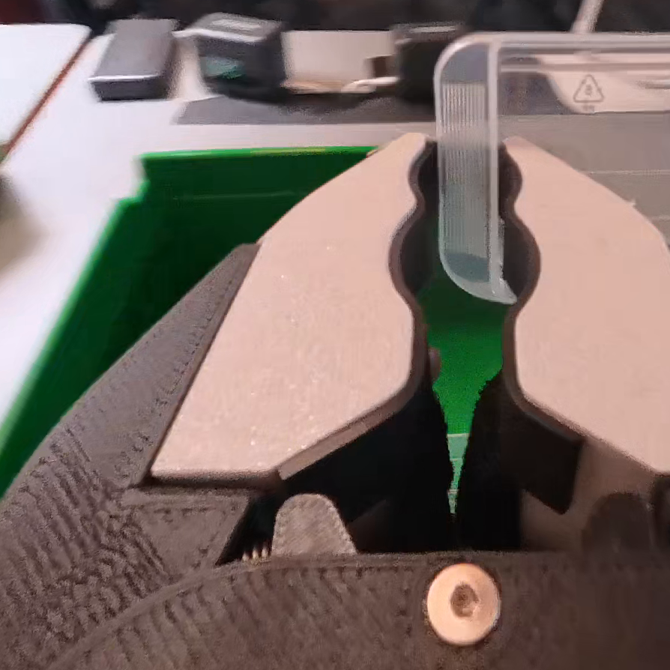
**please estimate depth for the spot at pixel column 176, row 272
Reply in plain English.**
The picture puts the spot at pixel column 176, row 272 at a depth of 35 centimetres.

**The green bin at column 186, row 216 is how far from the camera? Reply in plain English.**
The green bin at column 186, row 216 is at a depth of 34 centimetres.

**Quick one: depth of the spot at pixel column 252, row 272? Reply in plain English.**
The spot at pixel column 252, row 272 sits 9 centimetres from the camera.

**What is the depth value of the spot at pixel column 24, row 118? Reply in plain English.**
The z-distance from the camera to the spot at pixel column 24, row 118 is 53 centimetres.

